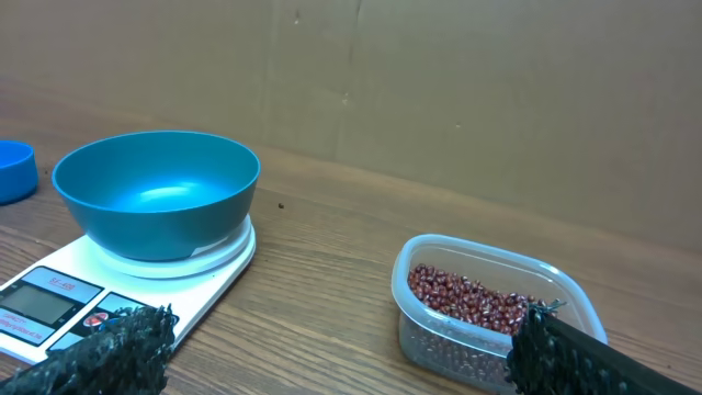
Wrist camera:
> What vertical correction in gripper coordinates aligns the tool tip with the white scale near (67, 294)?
Down by 11.8 cm.
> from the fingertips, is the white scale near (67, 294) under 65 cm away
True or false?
True.
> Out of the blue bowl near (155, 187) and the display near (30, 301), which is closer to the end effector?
The display.
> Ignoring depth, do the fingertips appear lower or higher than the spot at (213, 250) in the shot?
Lower.
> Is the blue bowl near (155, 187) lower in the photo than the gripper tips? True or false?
False.
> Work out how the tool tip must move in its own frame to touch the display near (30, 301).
Left by 24.7 cm, down by 11.7 cm and forward by 14.1 cm.
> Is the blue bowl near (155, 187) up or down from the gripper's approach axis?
Down.
